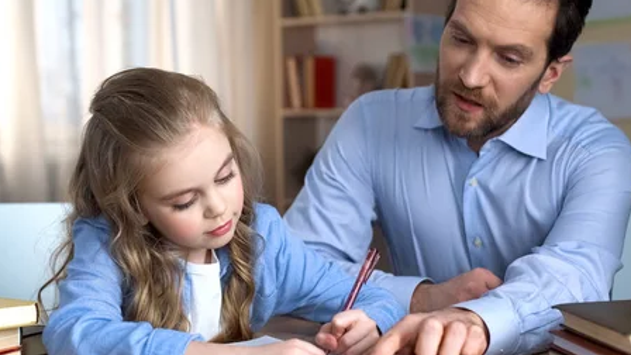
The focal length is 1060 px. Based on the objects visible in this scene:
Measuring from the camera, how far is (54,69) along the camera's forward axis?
367 centimetres

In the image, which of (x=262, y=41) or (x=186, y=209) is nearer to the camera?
(x=186, y=209)

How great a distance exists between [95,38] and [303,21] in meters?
1.33

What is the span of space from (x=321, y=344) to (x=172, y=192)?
26 centimetres

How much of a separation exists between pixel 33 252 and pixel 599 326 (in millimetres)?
1355

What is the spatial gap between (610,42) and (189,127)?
10.8 feet

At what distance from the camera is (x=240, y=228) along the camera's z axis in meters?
1.44

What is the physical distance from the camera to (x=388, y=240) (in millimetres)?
2121

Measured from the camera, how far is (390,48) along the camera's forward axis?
4.97 metres

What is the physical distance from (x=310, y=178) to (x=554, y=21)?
1.78ft

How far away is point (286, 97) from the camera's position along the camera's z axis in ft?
16.4

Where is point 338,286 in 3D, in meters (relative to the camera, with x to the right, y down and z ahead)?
(0.03, 0.16, 1.53)

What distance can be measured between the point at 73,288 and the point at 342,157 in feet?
2.88

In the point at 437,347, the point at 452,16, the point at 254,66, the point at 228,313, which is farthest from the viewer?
the point at 254,66

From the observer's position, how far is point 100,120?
1.39 meters

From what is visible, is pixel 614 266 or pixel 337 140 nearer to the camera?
pixel 614 266

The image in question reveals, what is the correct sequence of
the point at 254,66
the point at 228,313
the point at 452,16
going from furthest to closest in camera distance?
the point at 254,66 > the point at 452,16 > the point at 228,313

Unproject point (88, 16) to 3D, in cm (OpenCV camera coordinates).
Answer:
(-82, -58, 380)

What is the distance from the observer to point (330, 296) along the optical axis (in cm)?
152

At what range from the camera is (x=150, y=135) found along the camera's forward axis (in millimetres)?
1324

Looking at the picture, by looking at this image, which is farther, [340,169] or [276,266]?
[340,169]

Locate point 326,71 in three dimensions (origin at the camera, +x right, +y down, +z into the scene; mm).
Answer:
(49, -496, 4962)

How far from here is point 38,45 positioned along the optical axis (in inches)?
142
